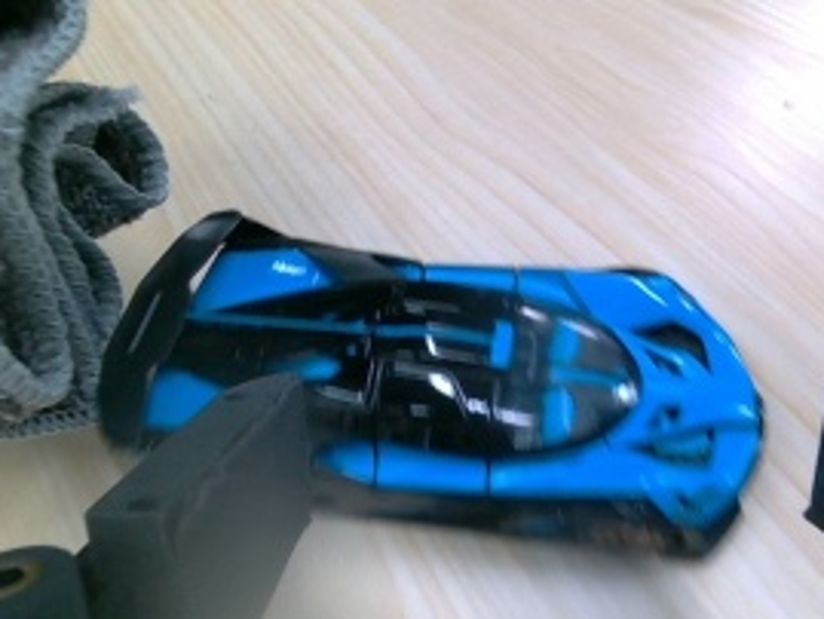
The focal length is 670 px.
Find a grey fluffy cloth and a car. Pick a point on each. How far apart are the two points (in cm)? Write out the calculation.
Grey fluffy cloth: at (10, 160), depth ≈ 11.6 cm
Car: at (540, 402), depth ≈ 14.9 cm
Gap in the image plane ≈ 10.5 cm
Depth gap = 14.9 - 11.6 = 3.3 cm
Straight-line distance = √(gap in the image plane² + depth gap²) = √(10.5² + 3.3²) = 11.0 cm
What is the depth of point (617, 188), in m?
0.220
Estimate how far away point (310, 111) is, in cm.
24.6
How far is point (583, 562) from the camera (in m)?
0.155
